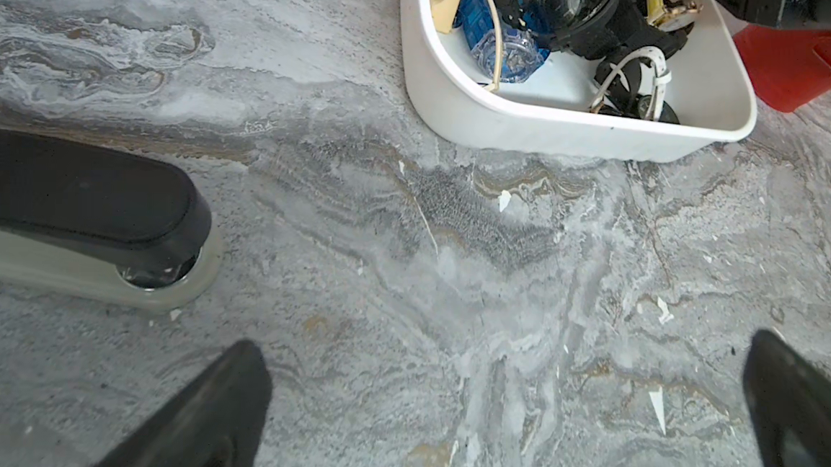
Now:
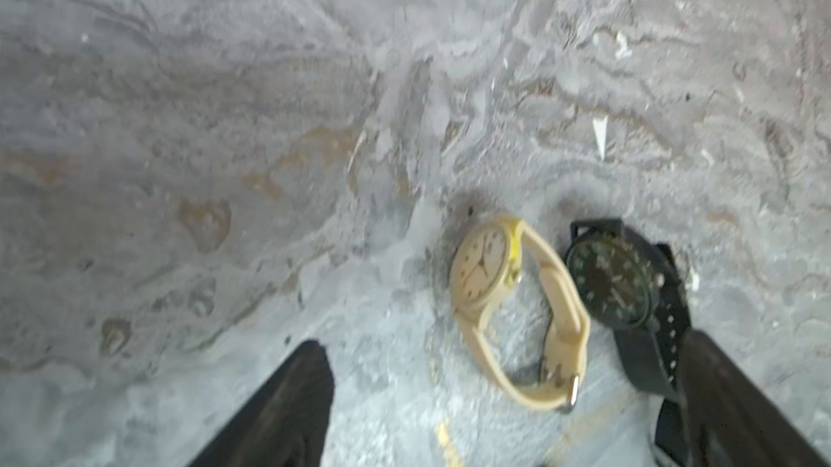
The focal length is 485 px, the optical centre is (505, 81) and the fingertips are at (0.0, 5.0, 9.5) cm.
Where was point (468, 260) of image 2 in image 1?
out of view
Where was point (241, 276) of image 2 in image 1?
out of view
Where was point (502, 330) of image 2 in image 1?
out of view
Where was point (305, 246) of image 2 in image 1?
out of view
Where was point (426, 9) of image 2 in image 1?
[497, 310]
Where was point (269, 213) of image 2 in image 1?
out of view
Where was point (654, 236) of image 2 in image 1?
out of view
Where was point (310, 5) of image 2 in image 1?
[411, 327]
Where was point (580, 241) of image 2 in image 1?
out of view
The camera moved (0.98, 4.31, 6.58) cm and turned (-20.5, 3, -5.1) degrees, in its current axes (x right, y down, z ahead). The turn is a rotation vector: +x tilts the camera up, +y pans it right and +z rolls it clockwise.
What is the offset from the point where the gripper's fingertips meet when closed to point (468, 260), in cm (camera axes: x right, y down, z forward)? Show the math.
In image 1: out of view, so can't triangulate
Depth ~ 18.2 cm
Right of the camera ~ -1.4 cm
Down from the camera ~ 6.3 cm
Offset = (right, down, depth) - fingertips = (-1.4, 6.3, 18.2) - (0.0, 5.0, 9.5) = (-1.4, 1.3, 8.7) cm
Between the fingers? no
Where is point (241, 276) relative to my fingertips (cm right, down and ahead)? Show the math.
In image 1: out of view, so can't triangulate
Depth ~ 15.1 cm
Right of the camera ~ -8.2 cm
Down from the camera ~ 5.7 cm
Offset = (right, down, depth) - fingertips = (-8.2, 5.7, 15.1) - (0.0, 5.0, 9.5) = (-8.2, 0.7, 5.6) cm
Between the fingers? no
